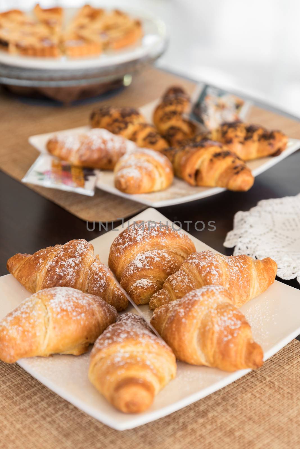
<question>Order the croissant with chocolate chip located at (x=210, y=165) and the croissant located at (x=219, y=274) by distance to the camera: which is closest?</question>
<answer>the croissant</answer>
<question>The spot at (x=231, y=102) vs the spot at (x=138, y=260): how much deeper into the scene is the first? Report lengths in mm. Roughly is fine.</question>
<answer>about 349 mm</answer>
<question>What's the z-distance of the spot at (x=202, y=105) from the camera? Report lengths in mm. Roughly is fine.</question>
<answer>about 1032 mm</answer>
<question>Is the spot at (x=292, y=230) less than 330 mm from the camera? Yes or no?</question>
<answer>no</answer>
